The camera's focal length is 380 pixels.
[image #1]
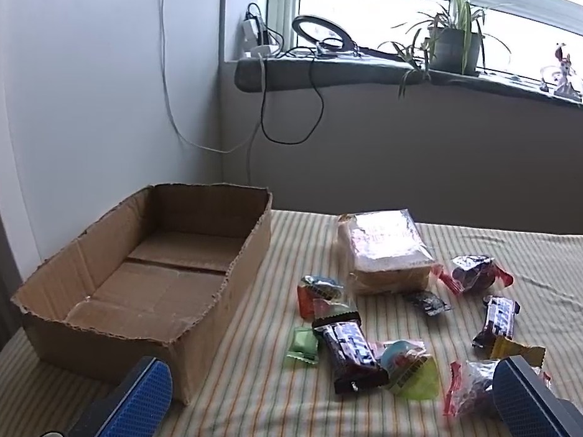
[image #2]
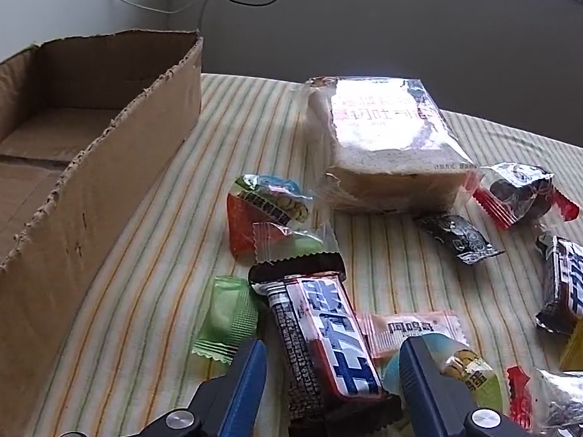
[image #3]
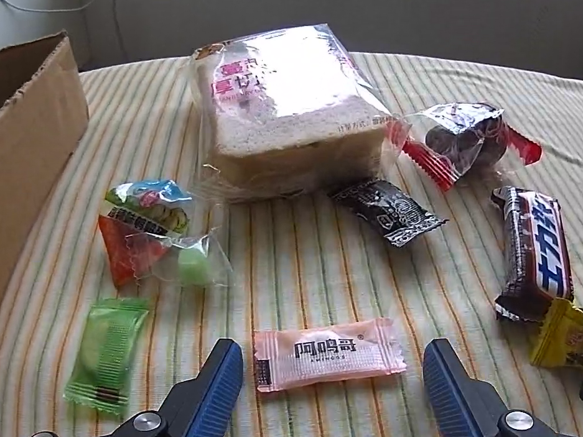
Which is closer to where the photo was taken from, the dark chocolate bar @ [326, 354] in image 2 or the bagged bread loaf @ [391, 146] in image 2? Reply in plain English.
The dark chocolate bar is nearer the lens.
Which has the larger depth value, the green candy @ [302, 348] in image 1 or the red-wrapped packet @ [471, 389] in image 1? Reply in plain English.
It would be the green candy.
